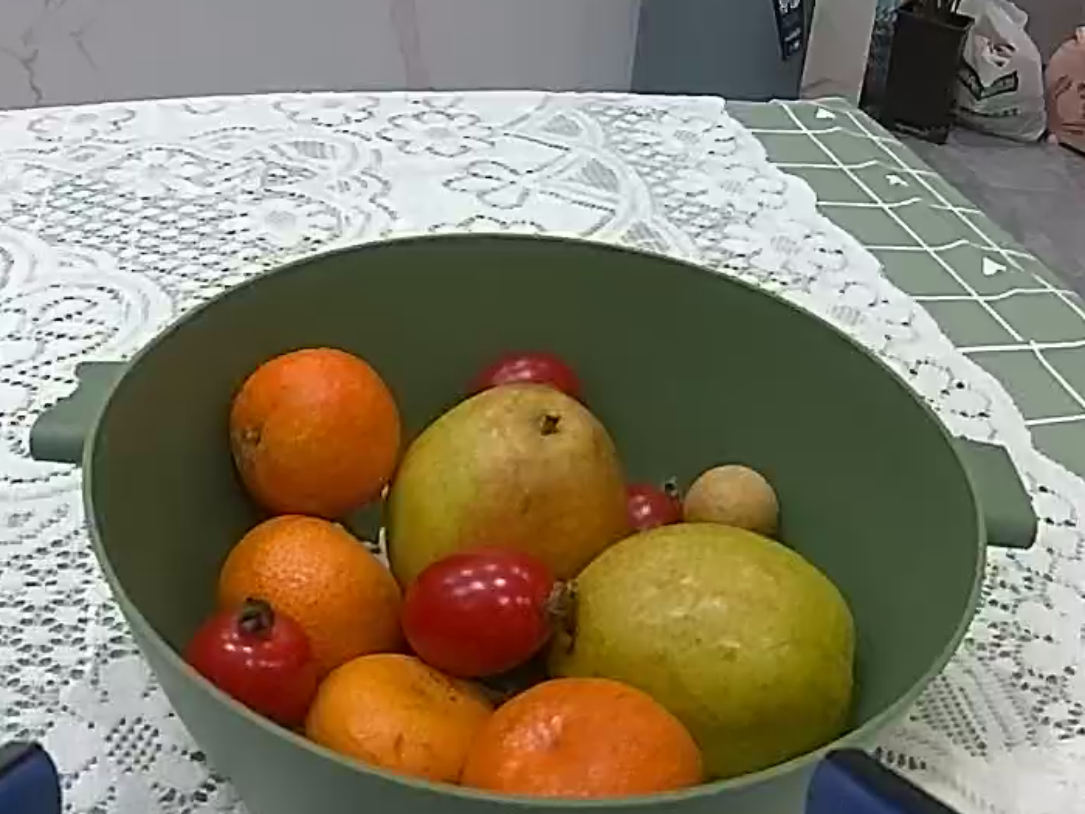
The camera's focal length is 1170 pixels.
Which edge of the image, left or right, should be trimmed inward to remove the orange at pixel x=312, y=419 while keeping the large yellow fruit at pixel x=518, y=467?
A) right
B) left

B) left

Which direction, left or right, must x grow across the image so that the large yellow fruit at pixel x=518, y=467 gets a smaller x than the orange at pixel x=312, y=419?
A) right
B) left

B) left

